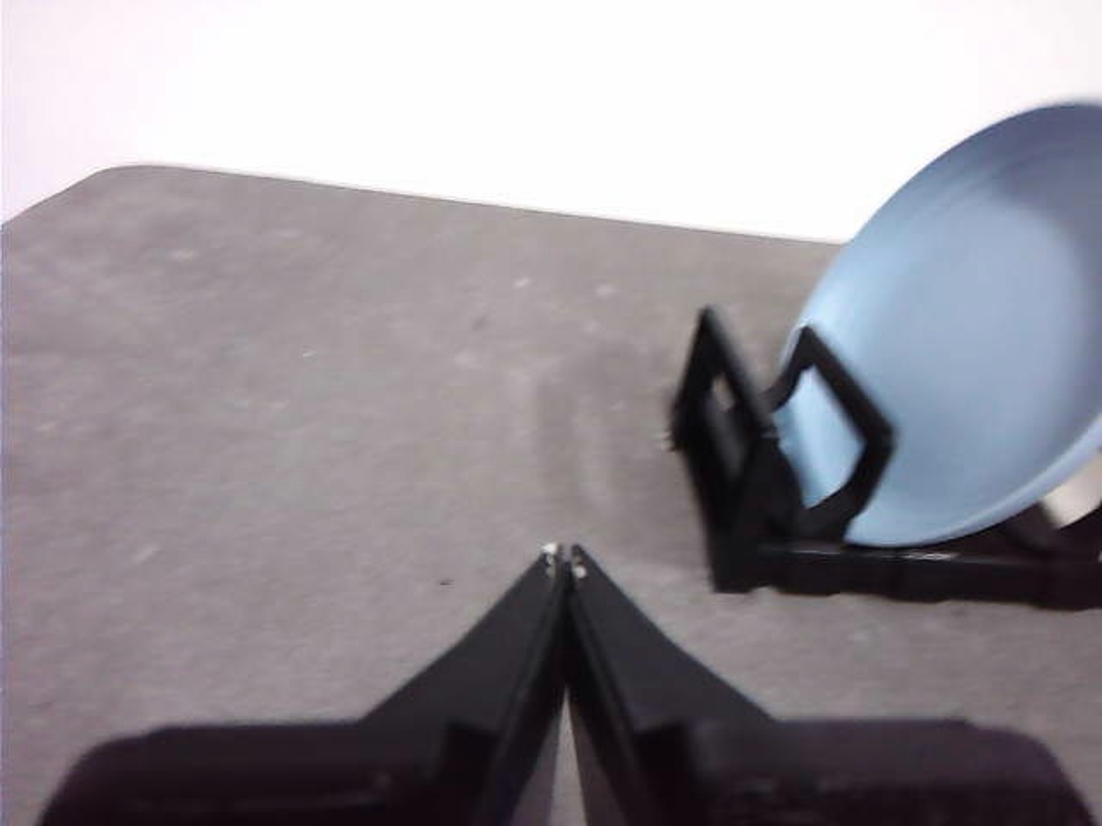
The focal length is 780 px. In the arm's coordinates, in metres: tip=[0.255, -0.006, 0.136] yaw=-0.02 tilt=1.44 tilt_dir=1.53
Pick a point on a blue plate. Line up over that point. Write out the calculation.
Blue plate: at (965, 381)
Where the gripper would land: below the picture
Offset right in the picture ≈ 0.186 m
Offset up in the picture ≈ 0.209 m
Picture right, in the arm's axes = (cos(yaw), sin(yaw)) = (cos(-0.02), sin(-0.02)) = (1.000, -0.020)
Picture up, in the arm's axes = (-sin(yaw), cos(yaw)) = (0.020, 1.000)
Move = offset right × picture right + offset up × picture up = 0.186 × (1.000, -0.020) + 0.209 × (0.020, 1.000) = (0.190, 0.205) m
Target = tip + move = (0.255, -0.006) + (0.190, 0.205) = (0.445, 0.199) m
Distance to move = √(0.190² + 0.205²) = 0.280 m
Lined up already (within 0.02 m)? 0.280 ≥ 0.02, so no
